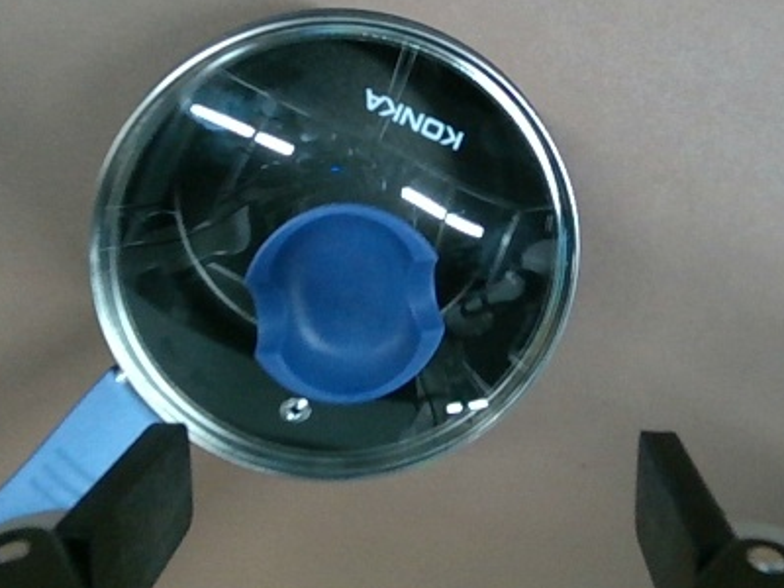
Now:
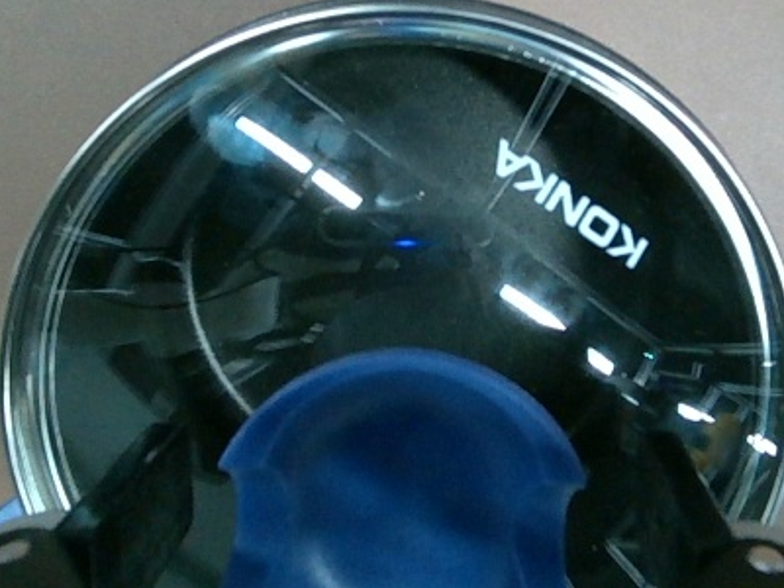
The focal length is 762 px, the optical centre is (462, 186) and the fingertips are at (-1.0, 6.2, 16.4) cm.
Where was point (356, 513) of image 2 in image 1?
[321, 308]
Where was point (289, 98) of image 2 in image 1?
[234, 87]
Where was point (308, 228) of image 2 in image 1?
[264, 171]
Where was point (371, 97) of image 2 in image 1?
[286, 75]
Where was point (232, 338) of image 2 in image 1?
[225, 252]
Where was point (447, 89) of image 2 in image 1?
[338, 61]
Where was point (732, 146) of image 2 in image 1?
[542, 68]
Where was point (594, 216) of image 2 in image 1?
[429, 123]
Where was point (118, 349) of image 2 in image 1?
[141, 278]
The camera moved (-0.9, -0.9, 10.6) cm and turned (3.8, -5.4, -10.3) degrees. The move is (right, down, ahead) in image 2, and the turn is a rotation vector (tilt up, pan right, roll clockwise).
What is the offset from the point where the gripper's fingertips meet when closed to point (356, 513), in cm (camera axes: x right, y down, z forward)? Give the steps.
Same point in image 1: (321, 308)
Lens distortion: small
With the camera's turn undone = (321, 308) rotated by (-3.8, 5.4, 10.3) degrees = (369, 337)
Disparity in y = 337 - 513 = -176 px
Pixels from centre = 337 - 186 = 151 px
Depth = (focal length * move down - pixels from centre * move ahead) / disparity = (762 * (-0.9) - 151 * 10.6) / (-176) = (-685.8 - 1600.6) / (-176) = -2286.4 / (-176) = 13.0 cm
Right of the camera = (x - centre x) * depth / focal length = (356 - 462) * 13.0 / 762 = -1.8 cm
Down from the camera = (y - centre y) * depth / focal length = (513 - 186) * 13.0 / 762 = 5.6 cm
Offset = (right, down, depth) - fingertips = (-1.8, 5.6, 13.0) - (-1.0, 6.2, 16.4) = (-0.8, -0.6, -3.4) cm
Between the fingers? maybe
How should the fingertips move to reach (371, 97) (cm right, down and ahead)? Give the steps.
Same point in image 1: (286, 75)
Lens distortion: small, but the parallax is too slight for a reliable depth
Depth ≈ 18.2 cm
Right of the camera = (x - centre x) * depth / focal length = (371 - 462) * 18.2 / 762 = -2.2 cm
Down from the camera = (y - centre y) * depth / focal length = (97 - 186) * 18.2 / 762 = -2.1 cm
Offset = (right, down, depth) - fingertips = (-2.2, -2.1, 18.2) - (-1.0, 6.2, 16.4) = (-1.2, -8.3, 1.8) cm
Between the fingers? no
